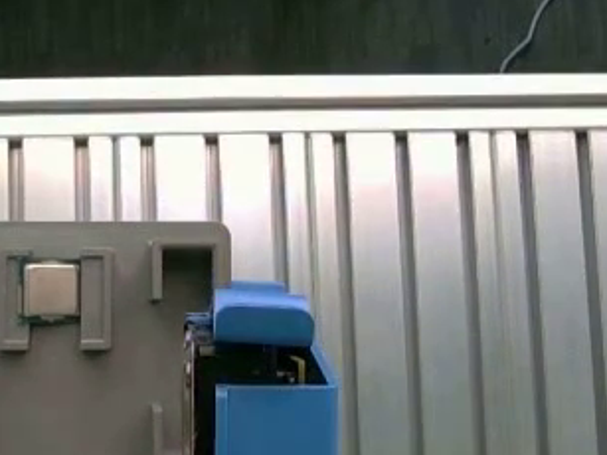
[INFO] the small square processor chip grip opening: 3cm
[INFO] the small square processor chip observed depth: 45cm
